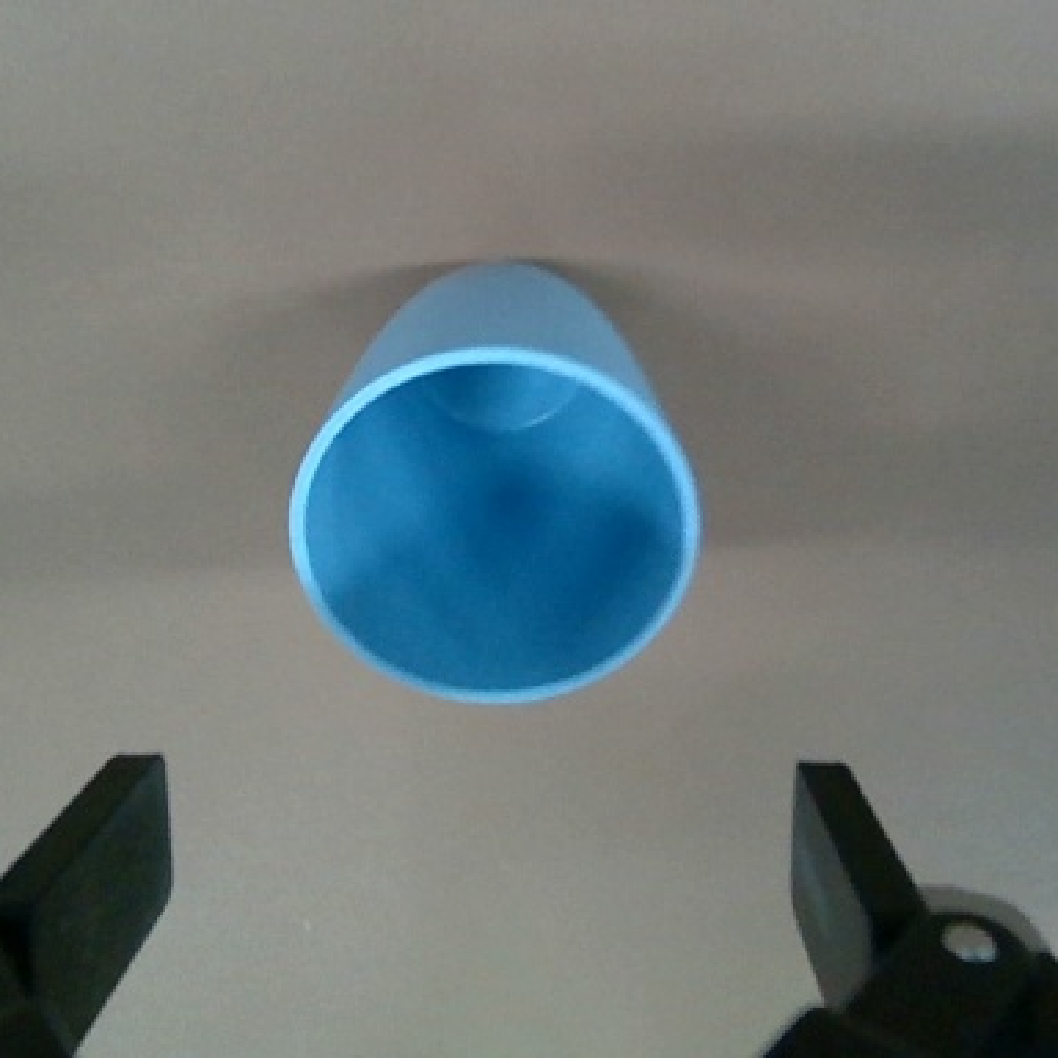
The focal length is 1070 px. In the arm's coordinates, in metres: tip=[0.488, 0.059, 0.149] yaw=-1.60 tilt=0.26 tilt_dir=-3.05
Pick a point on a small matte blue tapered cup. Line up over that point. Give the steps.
Small matte blue tapered cup: pixel (494, 508)
Where the gripper would land: (500, 420)
Offset right in the picture ≈ -0.001 m
Offset up in the picture ≈ -0.010 m
Picture right, in the arm's axes = (cos(yaw), sin(yaw)) = (cos(-1.60), sin(-1.60)) = (-0.029, -1.000)
Picture up, in the arm's axes = (-sin(yaw), cos(yaw)) = (1.000, -0.029)
Move = offset right × picture right + offset up × picture up = -0.001 × (-0.029, -1.000) + (-0.010) × (1.000, -0.029) = (-0.010, 0.001) m
Goal = tip + move = (0.488, 0.059) + (-0.010, 0.001) = (0.478, 0.060) m
Distance to move = √((-0.010)² + 0.001²) = 0.010 m
Lined up before moving (within 0.02 m)? 0.010 < 0.02, so yes
